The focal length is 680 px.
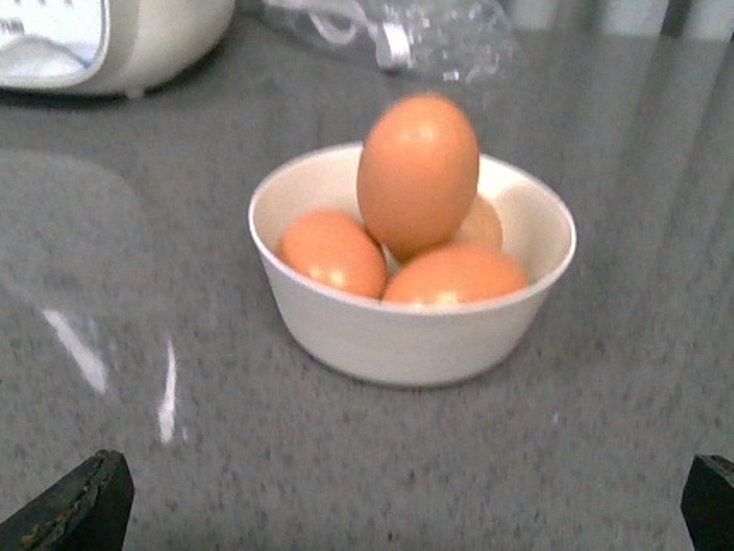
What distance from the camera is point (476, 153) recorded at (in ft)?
0.794

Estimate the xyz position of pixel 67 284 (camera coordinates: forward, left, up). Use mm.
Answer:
(287, 128, -4)

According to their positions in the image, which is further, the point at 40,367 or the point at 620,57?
the point at 620,57

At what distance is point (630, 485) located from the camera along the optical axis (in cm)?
21.5

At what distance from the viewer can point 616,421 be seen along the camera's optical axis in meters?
0.238

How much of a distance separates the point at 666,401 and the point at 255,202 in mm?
167

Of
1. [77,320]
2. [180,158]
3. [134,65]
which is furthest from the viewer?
[134,65]

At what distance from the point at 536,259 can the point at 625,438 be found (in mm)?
75

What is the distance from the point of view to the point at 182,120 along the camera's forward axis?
43.5 cm

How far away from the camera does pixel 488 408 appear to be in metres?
0.240

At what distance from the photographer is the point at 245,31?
59.1cm

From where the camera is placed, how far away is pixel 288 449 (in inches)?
8.64

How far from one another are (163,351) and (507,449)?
5.16 inches

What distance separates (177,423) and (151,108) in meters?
0.284

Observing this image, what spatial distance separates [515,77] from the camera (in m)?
0.532

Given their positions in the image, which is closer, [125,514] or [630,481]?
[125,514]

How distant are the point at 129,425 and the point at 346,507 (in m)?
0.080

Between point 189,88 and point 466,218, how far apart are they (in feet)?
0.937

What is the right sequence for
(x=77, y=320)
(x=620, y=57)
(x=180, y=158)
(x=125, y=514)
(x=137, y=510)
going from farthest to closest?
(x=620, y=57)
(x=180, y=158)
(x=77, y=320)
(x=137, y=510)
(x=125, y=514)

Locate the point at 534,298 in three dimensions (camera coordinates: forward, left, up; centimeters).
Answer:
(22.6, -5.5, -0.8)

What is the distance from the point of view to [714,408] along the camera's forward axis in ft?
0.809

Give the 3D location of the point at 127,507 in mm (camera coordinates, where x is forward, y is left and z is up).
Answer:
(97, 35, -34)
